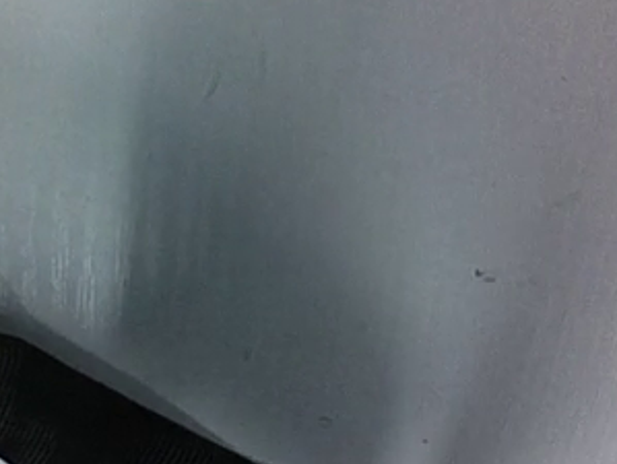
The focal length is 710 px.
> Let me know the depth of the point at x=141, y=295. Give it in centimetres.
10.2 cm
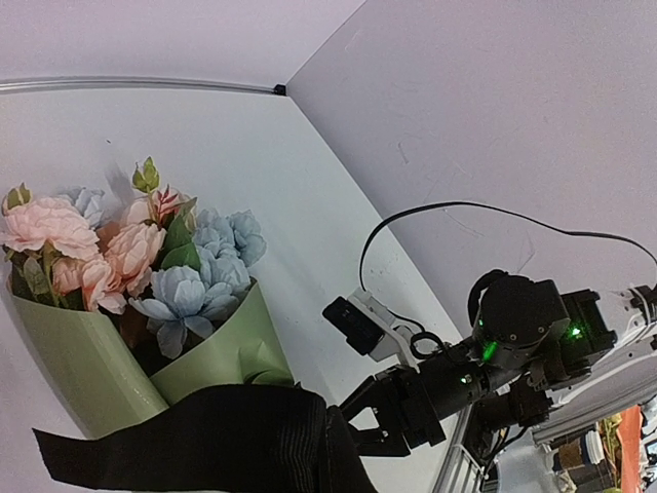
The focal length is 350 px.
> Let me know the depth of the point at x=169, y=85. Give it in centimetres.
48.3 cm
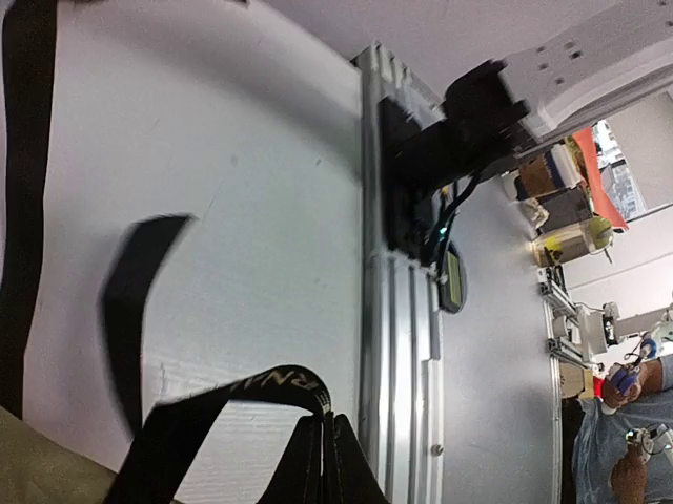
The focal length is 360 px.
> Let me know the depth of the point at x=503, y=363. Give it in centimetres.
41.6 cm
